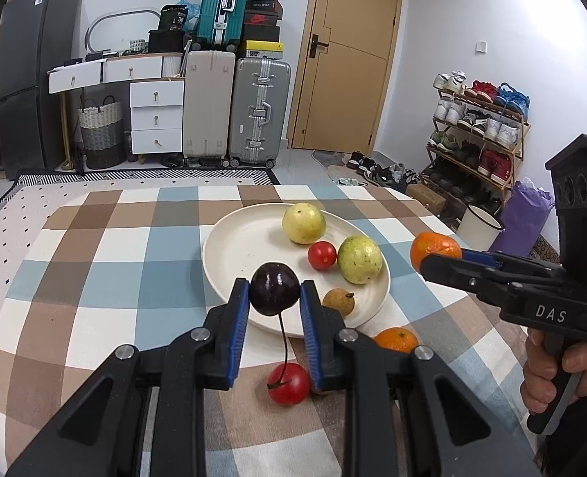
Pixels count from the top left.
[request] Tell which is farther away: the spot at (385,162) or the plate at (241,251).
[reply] spot at (385,162)
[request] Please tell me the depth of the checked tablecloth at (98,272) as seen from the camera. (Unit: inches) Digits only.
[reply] 9.1
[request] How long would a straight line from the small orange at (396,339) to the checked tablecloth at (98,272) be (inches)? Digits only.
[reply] 12.9
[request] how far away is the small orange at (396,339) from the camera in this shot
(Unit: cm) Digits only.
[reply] 20.2
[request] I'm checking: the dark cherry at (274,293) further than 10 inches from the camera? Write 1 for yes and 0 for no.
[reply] 0
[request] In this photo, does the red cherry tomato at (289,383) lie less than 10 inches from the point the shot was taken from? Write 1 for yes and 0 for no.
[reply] 1
